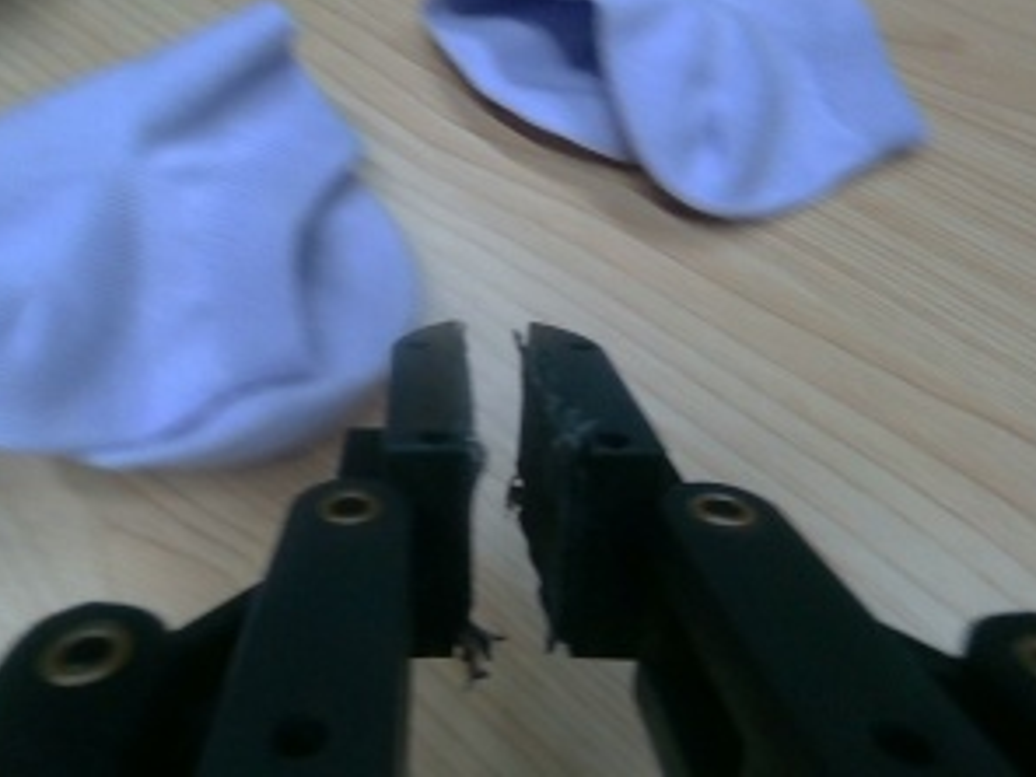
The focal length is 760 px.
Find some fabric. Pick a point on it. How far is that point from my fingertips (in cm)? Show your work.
Where the fingertips would meet: at (474, 415), depth ≈ 11.2 cm
Fabric: at (680, 50), depth ≈ 15.8 cm
Forward = object depth - fingertip depth = 15.8 - 11.2 = 4.6 cm
Right of the fingertips ≈ 4.7 cm
Down from the fingertips ≈ -7.2 cm
Total distance = sqrt(forward^2 + right^2 + down^2) = sqrt(4.6^2 + 4.7^2 + (-7.2)^2) = 9.8 cm
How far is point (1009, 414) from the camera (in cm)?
14.0
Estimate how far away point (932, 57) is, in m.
0.19
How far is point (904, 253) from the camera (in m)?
0.16
